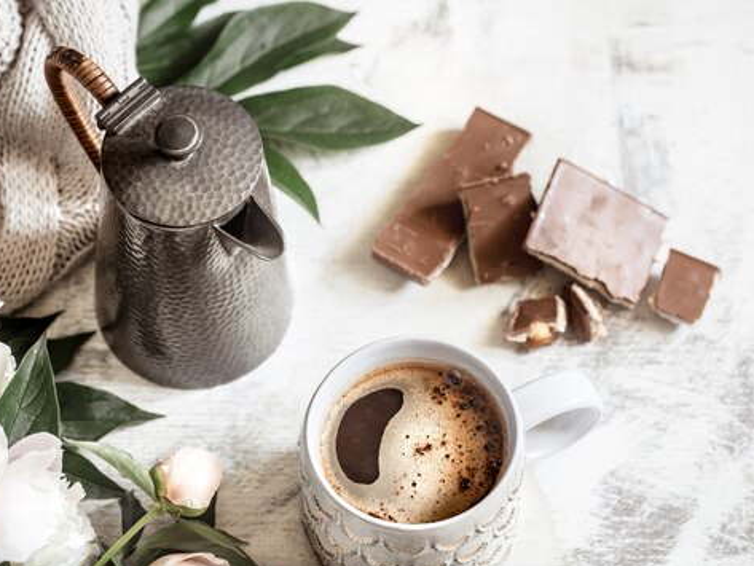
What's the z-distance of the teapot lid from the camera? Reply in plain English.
Estimated at 72.4 centimeters.
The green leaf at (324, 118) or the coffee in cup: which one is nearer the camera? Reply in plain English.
Pretty sure it's the coffee in cup.
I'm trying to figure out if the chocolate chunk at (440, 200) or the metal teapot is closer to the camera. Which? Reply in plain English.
Pretty sure it's the metal teapot.
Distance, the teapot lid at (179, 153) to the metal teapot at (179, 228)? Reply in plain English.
I'd say 3.1 centimeters.
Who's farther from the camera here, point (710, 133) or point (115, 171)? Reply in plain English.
It would be point (710, 133).
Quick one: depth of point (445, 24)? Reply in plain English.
93.2 centimeters from the camera.
